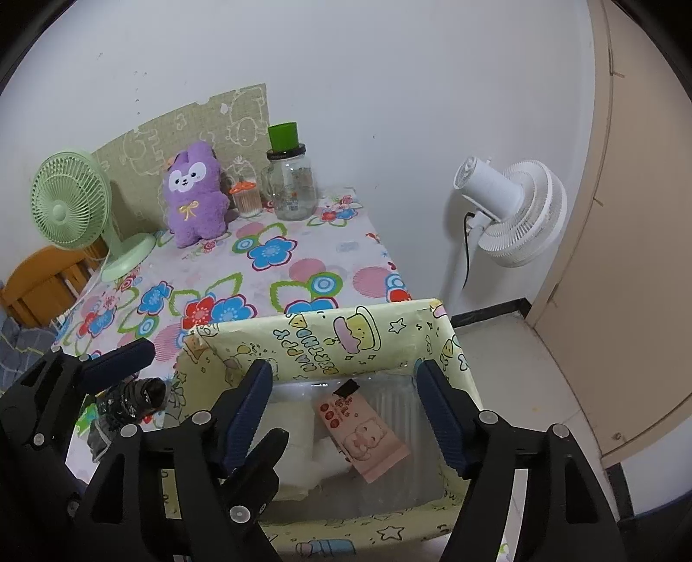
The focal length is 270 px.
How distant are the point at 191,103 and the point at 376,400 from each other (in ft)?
2.138

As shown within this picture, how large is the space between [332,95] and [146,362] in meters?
0.588

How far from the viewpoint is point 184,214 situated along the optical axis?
443mm

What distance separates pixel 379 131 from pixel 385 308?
52.6 centimetres

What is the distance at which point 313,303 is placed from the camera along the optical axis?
1.102 ft

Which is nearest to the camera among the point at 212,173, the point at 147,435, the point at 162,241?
the point at 147,435

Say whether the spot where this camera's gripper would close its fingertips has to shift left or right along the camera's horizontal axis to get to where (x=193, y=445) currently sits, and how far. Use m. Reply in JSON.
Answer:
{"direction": "left", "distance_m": 0.046}

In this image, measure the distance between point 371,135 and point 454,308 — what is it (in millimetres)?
813

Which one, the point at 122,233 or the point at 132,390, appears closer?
the point at 132,390

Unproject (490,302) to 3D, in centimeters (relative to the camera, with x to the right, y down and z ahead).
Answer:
(68.3, 3.2, 111.3)

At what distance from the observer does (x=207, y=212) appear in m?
0.459

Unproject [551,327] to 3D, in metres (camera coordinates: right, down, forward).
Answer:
(0.984, 0.147, 0.976)

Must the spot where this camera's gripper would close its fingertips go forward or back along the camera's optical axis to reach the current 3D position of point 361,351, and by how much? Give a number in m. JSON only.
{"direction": "forward", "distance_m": 0.081}

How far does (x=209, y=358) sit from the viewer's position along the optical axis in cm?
19.1

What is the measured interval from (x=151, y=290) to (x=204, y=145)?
0.328 meters

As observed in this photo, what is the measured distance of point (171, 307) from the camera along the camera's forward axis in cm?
34.9

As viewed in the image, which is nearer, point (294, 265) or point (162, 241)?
point (294, 265)

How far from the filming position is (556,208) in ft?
1.331

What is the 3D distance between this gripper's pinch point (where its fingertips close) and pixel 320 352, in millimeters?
82

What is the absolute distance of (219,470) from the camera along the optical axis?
60mm

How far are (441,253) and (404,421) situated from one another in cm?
70.9

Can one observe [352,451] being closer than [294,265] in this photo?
Yes

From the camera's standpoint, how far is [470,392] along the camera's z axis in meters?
0.137

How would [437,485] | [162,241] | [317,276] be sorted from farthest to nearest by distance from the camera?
[162,241], [317,276], [437,485]

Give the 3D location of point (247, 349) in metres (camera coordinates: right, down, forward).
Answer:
(-0.077, 0.043, 0.200)

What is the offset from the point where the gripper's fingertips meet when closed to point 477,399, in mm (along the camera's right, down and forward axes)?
(76, 23, 2)

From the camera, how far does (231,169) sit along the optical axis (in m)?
0.529
